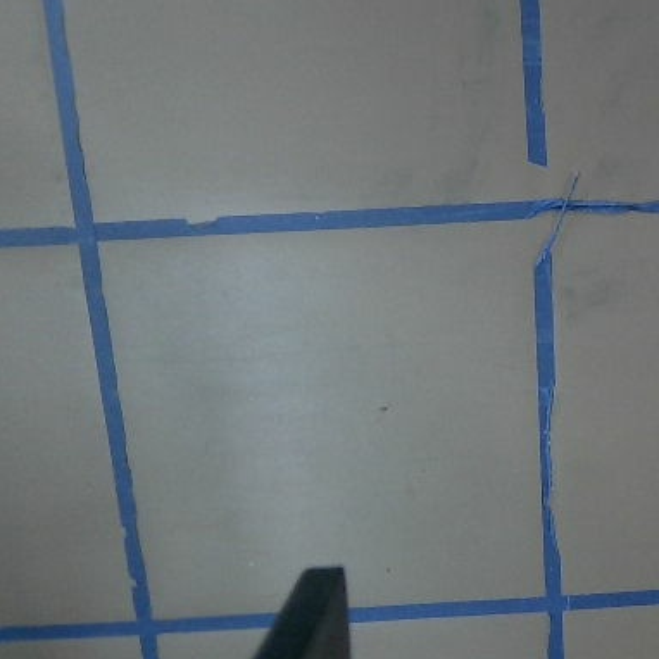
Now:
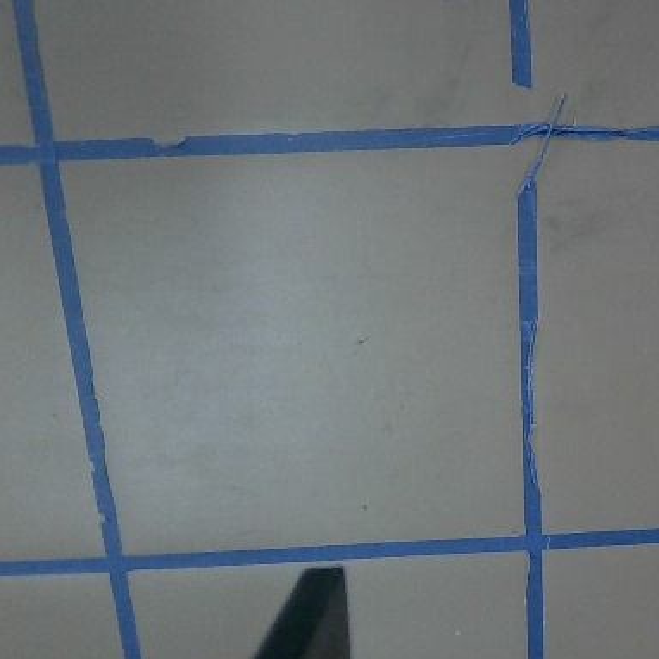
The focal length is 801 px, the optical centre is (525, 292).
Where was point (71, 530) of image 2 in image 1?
[103, 594]
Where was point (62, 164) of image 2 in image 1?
[101, 244]
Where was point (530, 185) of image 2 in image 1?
[546, 257]
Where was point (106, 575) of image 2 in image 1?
[136, 638]
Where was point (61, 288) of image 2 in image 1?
[97, 361]
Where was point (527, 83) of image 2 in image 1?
[542, 161]
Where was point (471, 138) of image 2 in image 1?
[490, 214]
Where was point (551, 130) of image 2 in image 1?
[565, 205]
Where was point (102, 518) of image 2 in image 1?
[133, 582]
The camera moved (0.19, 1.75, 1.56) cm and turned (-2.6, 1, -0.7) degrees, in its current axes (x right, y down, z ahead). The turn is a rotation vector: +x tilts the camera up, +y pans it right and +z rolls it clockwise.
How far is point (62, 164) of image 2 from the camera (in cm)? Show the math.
Match in image 1: (101, 244)
Lens distortion: small
With the camera's turn undone = (101, 244) rotated by (2.6, -1, 0.7) degrees = (82, 201)
Disparity in y = 201 - 164 = 37 px
Pixels from centre = 201 - 292 = -91 px
Depth = (focal length * move down - pixels from centre * move ahead) / disparity = (801 * 1.75 - (-91) * 1.56) / 37 = (1401.75 - (-141.96)) / 37 = 1543.71 / 37 = 41.7 cm
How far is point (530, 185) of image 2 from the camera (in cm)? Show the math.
Match in image 1: (546, 257)
Lens distortion: small
With the camera's turn undone = (546, 257) rotated by (2.6, -1, 0.7) degrees = (533, 221)
Disparity in y = 221 - 185 = 36 px
Pixels from centre = 221 - 292 = -71 px
Depth = (focal length * move down - pixels from centre * move ahead) / disparity = (801 * 1.75 - (-71) * 1.56) / 36 = (1401.75 - (-110.76)) / 36 = 1512.51 / 36 = 42.0 cm
